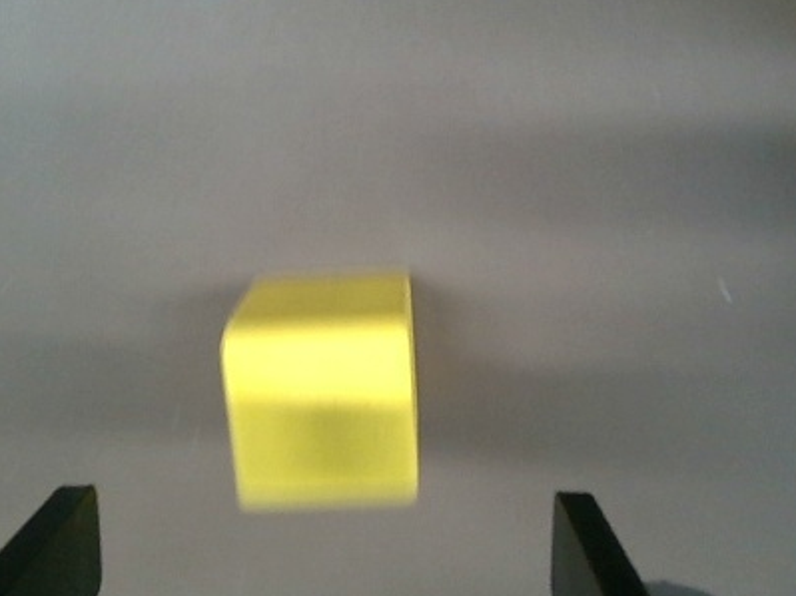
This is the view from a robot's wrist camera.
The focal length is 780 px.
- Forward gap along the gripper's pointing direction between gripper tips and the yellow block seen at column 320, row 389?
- Around 4.1 centimeters.
